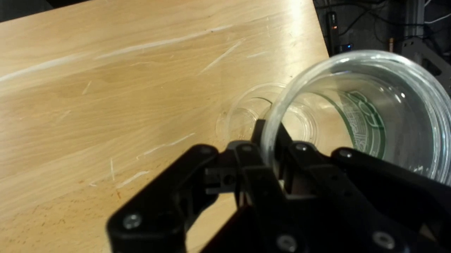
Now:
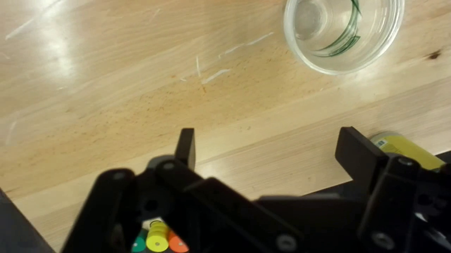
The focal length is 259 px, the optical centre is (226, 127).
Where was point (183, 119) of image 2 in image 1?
[90, 232]
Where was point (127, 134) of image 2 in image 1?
out of view
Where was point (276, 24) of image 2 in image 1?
[196, 126]
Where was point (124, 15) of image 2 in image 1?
[26, 116]
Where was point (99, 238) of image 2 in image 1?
on the gripper
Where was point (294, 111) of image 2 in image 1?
[221, 213]
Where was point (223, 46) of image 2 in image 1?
[141, 148]
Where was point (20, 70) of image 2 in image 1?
out of view
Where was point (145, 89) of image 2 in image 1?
[42, 198]
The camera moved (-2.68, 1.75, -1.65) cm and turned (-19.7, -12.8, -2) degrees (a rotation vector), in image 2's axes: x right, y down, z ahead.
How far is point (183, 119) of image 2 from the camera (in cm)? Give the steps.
Match in image 1: (90, 232)
Lens distortion: small
Corrected for the turn = (90, 232) rotated by (19.7, 12.8, 2) degrees = (162, 130)
Disparity in x = 162 − 183 = -21 px
Pixels from centre = 162 − 226 = -64 px
Depth = (focal length × move right − pixels from centre × move ahead) / disparity = (259 × (-2.68) − (-64) × (-1.65)) / (-21) = (-694.12 − 105.6) / (-21) = -799.72 / (-21) = 38.1 cm
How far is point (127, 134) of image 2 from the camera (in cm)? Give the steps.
Match in image 1: out of view, so can't triangulate
Depth ≈ 39.6 cm
